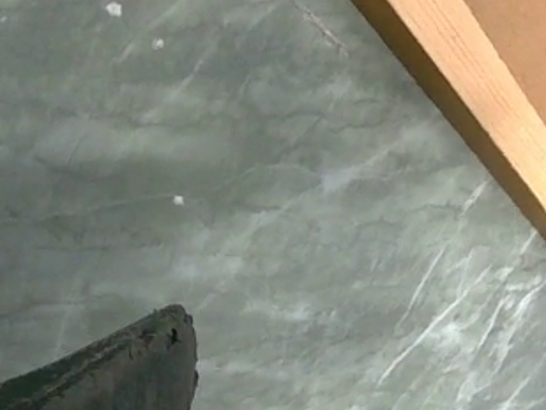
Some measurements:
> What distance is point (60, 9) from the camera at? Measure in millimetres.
Approx. 150 mm
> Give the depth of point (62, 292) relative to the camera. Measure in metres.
Approx. 0.177 m
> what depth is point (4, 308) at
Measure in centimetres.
Approx. 17.3 cm
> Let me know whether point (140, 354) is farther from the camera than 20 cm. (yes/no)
No
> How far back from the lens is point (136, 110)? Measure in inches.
Approx. 6.5 in
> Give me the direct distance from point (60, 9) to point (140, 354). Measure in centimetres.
Approx. 6.5 cm
